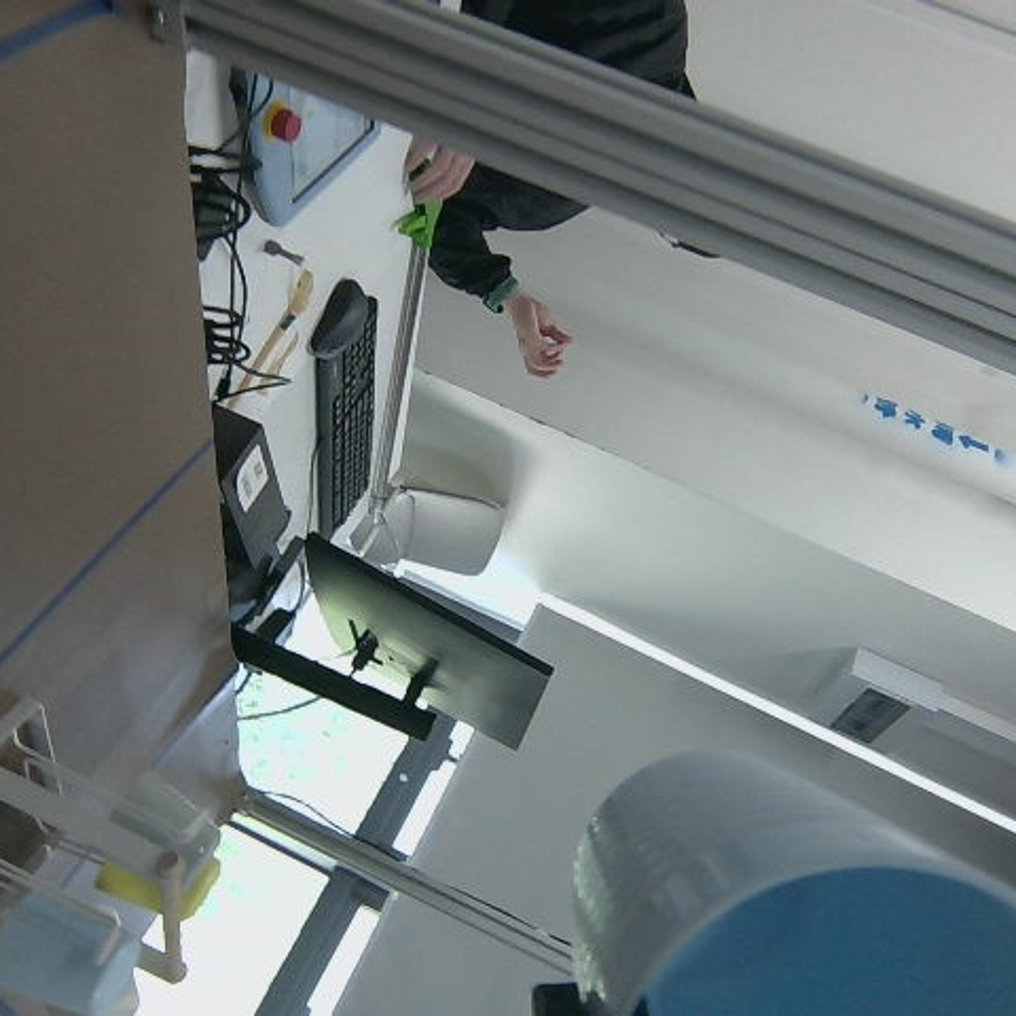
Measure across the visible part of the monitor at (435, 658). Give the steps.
Actual size: about 31.8 cm
Edge pixels: (311, 587), (532, 713)
Apparent size = sqrt((532 - 311)^2 + (713 - 587)^2) = 254 px
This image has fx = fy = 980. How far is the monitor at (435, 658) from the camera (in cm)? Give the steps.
Depth = focal length * actual size / apparent size = 980 * 31.8 / 254 = 122.7 cm
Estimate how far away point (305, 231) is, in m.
1.08
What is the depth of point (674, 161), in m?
0.48
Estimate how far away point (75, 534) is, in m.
0.70
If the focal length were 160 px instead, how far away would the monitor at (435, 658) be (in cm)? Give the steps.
Depth = focal length * actual size / apparent size = 160 * 31.8 / 254 = 20.0 cm
